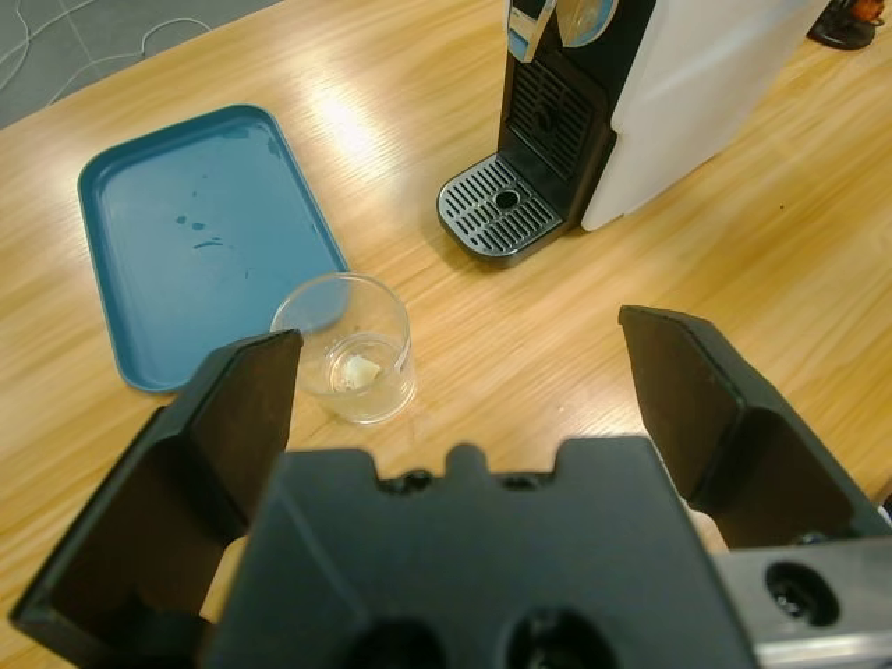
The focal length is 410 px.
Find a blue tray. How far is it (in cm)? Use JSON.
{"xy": [205, 223], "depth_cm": 33.5}
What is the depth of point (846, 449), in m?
0.28
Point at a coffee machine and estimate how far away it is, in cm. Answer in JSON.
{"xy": [627, 91], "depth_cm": 21.4}
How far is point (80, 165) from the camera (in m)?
0.35
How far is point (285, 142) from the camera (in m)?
0.35
